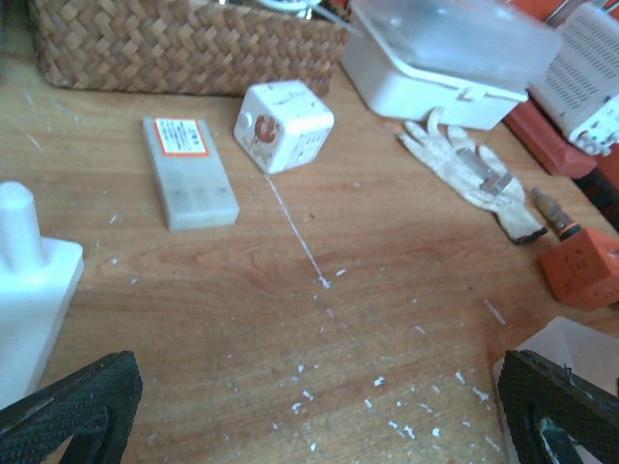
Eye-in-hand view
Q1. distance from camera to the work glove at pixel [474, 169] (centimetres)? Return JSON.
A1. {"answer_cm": 48.4}

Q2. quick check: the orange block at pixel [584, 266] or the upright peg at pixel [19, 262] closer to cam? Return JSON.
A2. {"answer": "upright peg"}

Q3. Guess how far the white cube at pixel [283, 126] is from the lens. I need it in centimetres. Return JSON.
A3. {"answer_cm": 28.7}

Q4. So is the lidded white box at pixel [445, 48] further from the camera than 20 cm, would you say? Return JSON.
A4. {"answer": true}

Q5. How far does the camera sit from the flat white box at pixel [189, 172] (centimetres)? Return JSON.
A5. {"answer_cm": 26.9}

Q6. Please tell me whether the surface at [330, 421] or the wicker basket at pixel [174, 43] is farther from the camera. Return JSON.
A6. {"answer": "wicker basket at pixel [174, 43]"}

